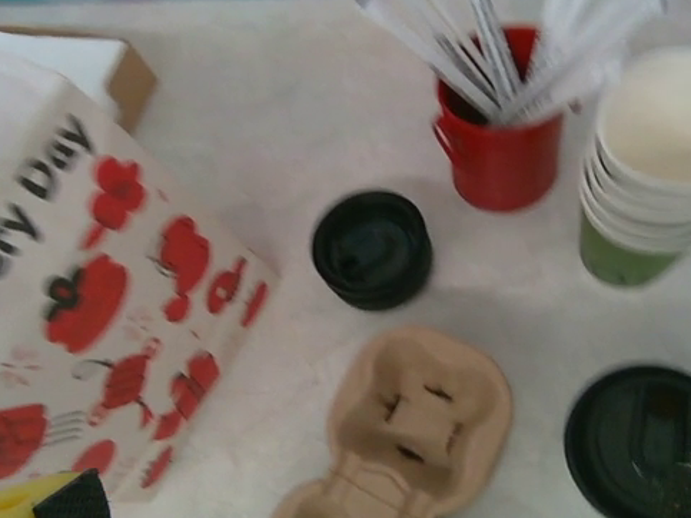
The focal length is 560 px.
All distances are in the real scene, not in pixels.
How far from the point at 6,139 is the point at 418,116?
365 mm

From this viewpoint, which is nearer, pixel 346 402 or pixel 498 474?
pixel 346 402

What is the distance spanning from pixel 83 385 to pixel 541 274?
1.101ft

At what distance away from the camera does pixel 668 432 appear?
27.2cm

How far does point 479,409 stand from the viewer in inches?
14.11

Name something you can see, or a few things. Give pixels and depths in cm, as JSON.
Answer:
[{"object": "carrier", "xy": [395, 458], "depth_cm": 35.6}, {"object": "takeout coffee", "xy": [655, 442], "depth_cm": 27.2}]

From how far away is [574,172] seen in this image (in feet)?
1.559

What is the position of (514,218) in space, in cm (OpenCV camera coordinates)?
(14.3, -3.4, 47.0)

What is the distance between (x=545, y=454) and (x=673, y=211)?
19.8 cm

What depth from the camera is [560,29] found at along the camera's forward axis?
385mm

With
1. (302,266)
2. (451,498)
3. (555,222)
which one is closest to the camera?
(451,498)

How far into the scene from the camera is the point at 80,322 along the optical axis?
0.313 metres

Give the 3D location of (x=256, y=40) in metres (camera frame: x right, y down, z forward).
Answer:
(-0.097, -0.239, 0.634)

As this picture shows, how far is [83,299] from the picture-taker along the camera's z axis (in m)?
0.311

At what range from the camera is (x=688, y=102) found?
0.939ft

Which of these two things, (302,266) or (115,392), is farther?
(302,266)

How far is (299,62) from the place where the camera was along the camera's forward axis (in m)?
0.605

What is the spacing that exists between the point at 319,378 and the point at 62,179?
0.819ft
